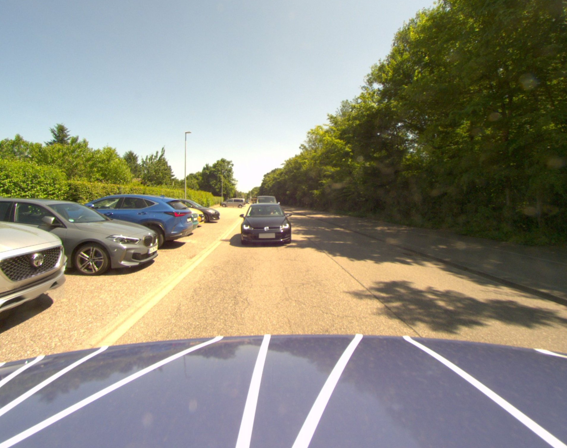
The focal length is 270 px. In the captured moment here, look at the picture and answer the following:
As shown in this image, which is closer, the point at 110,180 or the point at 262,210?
the point at 262,210

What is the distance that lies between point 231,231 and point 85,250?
368 inches

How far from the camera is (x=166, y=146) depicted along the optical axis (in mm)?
27747

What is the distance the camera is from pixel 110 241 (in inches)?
203

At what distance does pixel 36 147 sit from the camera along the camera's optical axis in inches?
554

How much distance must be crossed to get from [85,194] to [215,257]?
32.1 feet

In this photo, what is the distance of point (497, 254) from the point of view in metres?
9.62

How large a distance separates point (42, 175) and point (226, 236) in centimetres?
763

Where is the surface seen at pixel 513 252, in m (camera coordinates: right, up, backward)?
(7.89, -0.94, -9.96)

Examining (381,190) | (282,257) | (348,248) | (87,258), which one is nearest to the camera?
(87,258)

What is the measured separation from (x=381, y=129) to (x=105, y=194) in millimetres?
17718

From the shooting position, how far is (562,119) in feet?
27.4

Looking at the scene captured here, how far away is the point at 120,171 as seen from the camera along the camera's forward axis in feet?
54.3

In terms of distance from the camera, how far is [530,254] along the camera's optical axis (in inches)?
379

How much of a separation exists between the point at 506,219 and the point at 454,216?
306 cm

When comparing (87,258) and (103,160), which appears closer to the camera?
(87,258)

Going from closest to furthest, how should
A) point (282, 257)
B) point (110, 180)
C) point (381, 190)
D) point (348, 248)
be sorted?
point (282, 257), point (348, 248), point (110, 180), point (381, 190)

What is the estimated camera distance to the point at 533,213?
11.4 meters

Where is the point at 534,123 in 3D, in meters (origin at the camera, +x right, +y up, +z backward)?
(7.82, 3.17, -8.72)

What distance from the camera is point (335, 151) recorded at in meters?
31.3

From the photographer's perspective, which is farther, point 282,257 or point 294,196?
point 294,196

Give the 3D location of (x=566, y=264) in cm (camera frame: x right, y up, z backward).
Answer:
(791, -108, -825)

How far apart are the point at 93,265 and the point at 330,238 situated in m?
9.81
